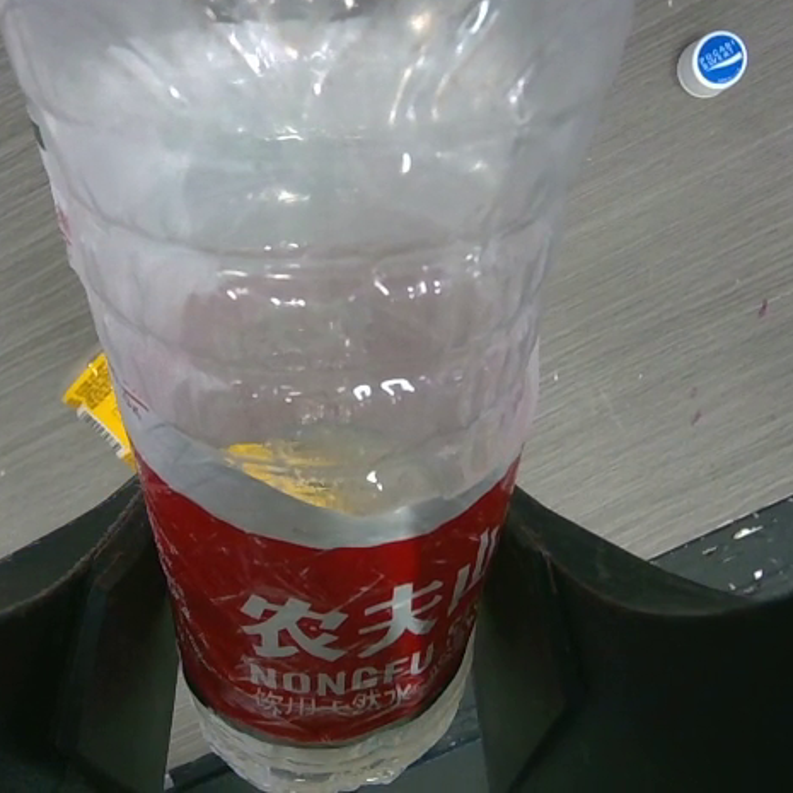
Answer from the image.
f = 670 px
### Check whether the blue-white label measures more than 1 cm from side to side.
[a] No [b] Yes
b

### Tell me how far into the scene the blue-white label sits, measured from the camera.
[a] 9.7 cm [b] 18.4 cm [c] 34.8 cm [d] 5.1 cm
c

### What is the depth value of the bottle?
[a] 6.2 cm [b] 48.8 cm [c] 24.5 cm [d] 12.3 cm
a

